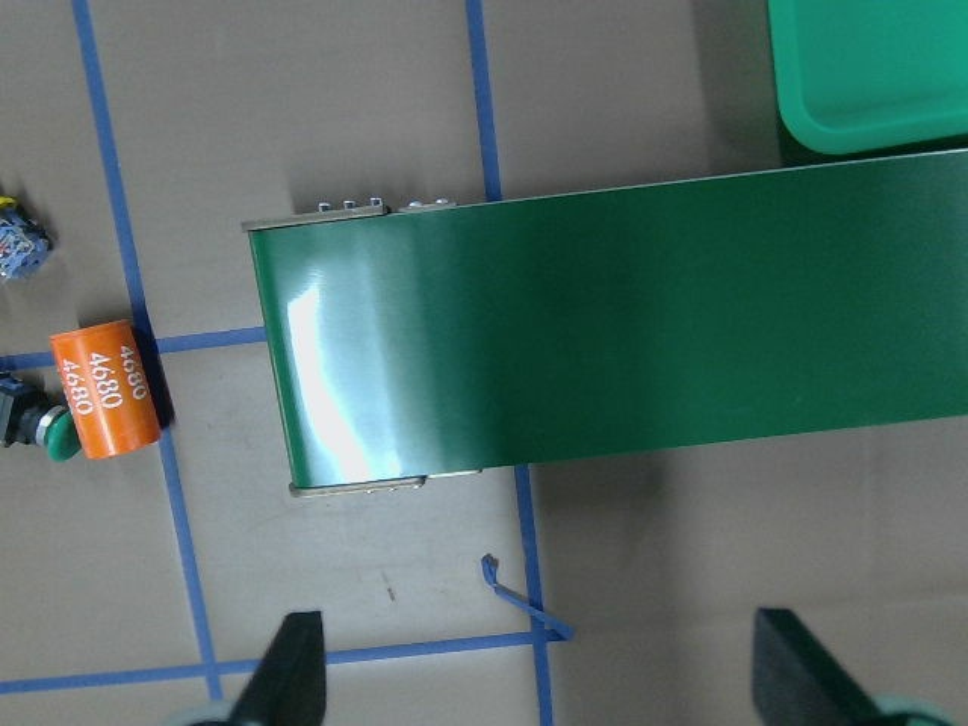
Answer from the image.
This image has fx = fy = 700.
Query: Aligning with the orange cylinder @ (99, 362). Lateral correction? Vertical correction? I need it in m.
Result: 0.248 left, 0.032 up
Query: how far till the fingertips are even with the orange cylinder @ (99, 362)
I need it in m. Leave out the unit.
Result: 0.268
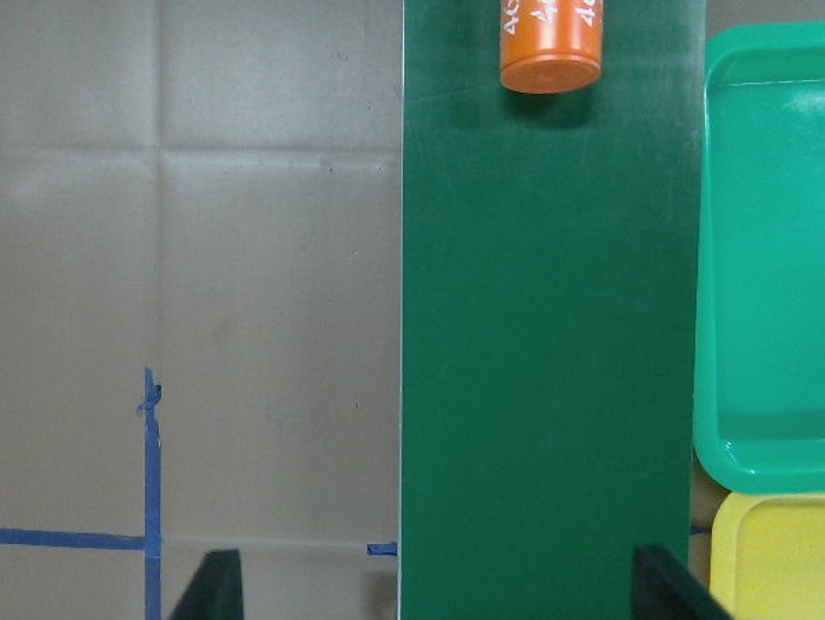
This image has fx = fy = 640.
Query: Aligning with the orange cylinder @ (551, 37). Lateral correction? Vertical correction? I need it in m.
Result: 0.058 right, 0.174 up
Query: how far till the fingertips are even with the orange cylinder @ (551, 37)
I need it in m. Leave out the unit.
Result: 0.130
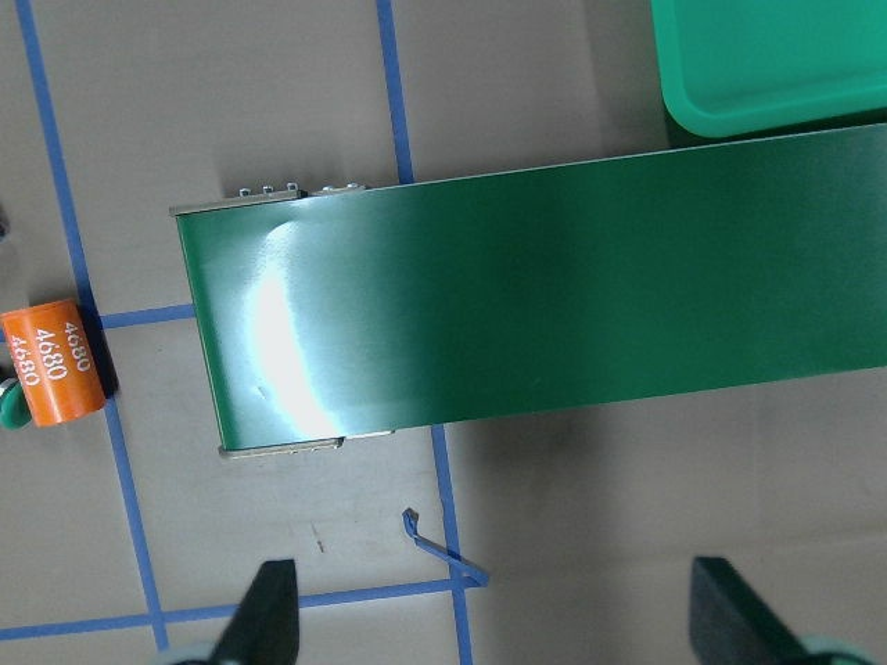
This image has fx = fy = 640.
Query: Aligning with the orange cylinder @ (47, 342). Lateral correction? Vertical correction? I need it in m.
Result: 0.278 left, 0.024 up
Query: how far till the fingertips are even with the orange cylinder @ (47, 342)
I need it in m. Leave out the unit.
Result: 0.268
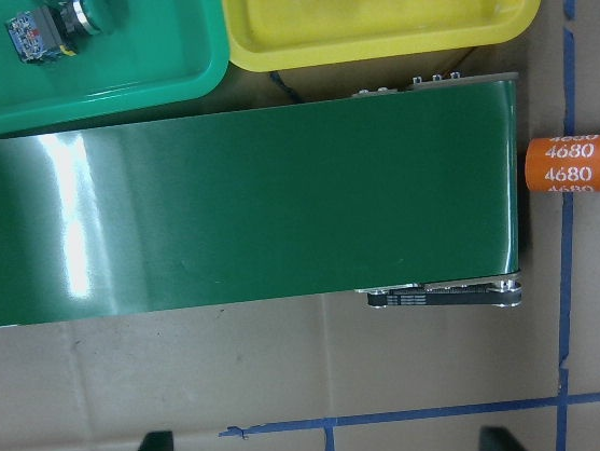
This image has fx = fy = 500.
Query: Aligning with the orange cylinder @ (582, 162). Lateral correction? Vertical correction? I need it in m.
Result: 0.222 right, 0.113 up
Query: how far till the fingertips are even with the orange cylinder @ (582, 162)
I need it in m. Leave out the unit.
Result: 0.245
